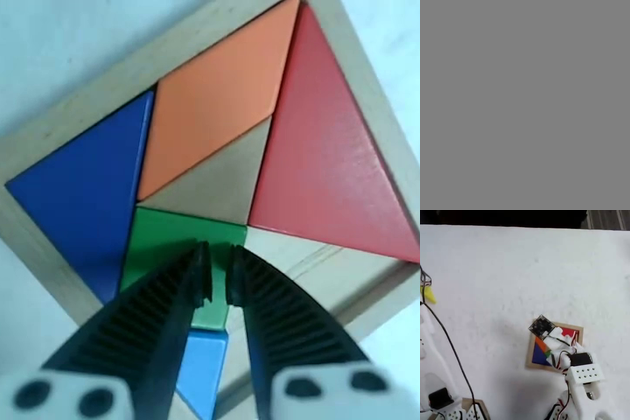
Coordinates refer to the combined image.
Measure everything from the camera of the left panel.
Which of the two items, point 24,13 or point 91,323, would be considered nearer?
point 91,323

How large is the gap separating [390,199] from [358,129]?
28 millimetres

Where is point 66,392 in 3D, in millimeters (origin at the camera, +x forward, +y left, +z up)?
(72, 25, -33)

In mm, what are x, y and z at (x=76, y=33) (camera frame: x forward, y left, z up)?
(117, 39, 51)

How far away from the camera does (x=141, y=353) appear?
0.09 m

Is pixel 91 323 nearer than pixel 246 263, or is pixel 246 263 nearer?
pixel 91 323

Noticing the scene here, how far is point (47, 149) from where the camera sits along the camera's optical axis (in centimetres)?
11.3

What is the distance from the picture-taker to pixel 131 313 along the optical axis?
0.10 m

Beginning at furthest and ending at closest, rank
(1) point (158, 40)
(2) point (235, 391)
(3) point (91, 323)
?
(2) point (235, 391) → (1) point (158, 40) → (3) point (91, 323)

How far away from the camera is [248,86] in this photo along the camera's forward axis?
0.12 meters

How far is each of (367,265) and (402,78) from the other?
0.07 m

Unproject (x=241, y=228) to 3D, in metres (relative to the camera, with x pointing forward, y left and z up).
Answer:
(0.124, -0.010, -0.006)

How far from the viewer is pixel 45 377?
0.07 metres

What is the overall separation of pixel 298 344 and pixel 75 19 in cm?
10.7

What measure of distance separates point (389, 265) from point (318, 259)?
0.094ft

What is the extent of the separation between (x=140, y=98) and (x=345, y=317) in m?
0.10

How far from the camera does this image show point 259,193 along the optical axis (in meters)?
0.12

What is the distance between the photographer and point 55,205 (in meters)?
0.12

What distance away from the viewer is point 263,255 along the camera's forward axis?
0.445 feet

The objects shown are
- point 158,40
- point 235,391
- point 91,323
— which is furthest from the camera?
point 235,391

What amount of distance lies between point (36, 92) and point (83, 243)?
1.81 inches

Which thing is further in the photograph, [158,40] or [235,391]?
[235,391]

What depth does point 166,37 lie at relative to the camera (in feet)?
0.37
